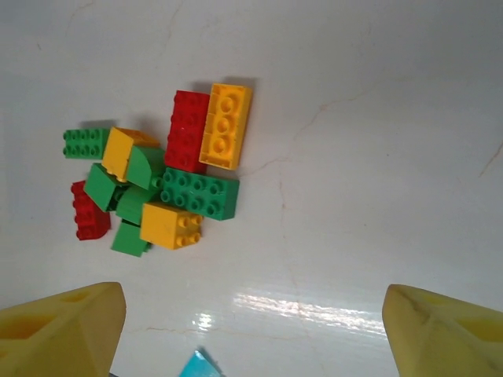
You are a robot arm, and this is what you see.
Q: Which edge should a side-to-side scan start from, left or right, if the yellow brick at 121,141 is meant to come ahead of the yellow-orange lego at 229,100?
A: Left
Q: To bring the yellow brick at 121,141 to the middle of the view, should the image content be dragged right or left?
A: Right
